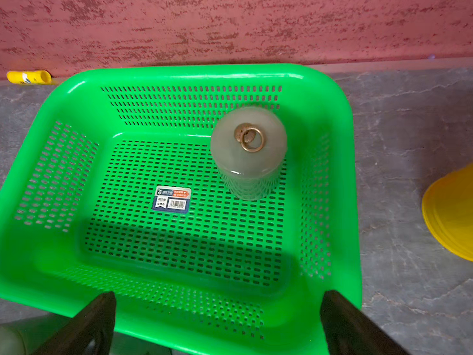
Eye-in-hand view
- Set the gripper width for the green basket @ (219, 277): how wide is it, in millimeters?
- Roughly 264 millimeters.
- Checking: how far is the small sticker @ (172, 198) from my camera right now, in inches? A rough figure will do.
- Approximately 12 inches.
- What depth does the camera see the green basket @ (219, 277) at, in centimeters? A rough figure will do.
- It's roughly 27 centimeters from the lens.
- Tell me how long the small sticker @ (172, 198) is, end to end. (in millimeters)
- Probably 55 millimeters.
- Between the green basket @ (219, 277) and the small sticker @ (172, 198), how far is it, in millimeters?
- That's roughly 120 millimeters.
